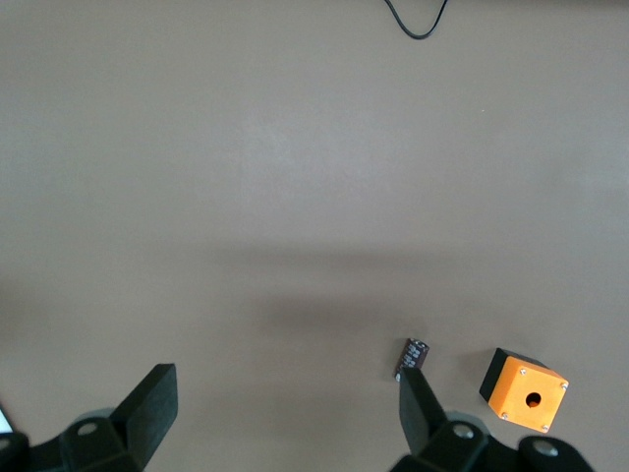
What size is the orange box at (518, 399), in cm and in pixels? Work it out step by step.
Physical size: about 8.9 cm
Edges: (509, 421), (535, 360)
Apparent size = sqrt((535 - 509)^2 + (421 - 360)^2) = 66 px
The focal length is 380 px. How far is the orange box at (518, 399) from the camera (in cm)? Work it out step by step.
Depth = focal length * physical size / apparent size = 380 * 8.9 / 66 = 51.2 cm
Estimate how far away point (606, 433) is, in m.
0.570
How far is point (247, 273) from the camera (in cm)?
54.2
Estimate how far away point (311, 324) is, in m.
0.551
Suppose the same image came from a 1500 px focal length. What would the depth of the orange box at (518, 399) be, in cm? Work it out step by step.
Depth = focal length * physical size / apparent size = 1500 * 8.9 / 66 = 202.3 cm
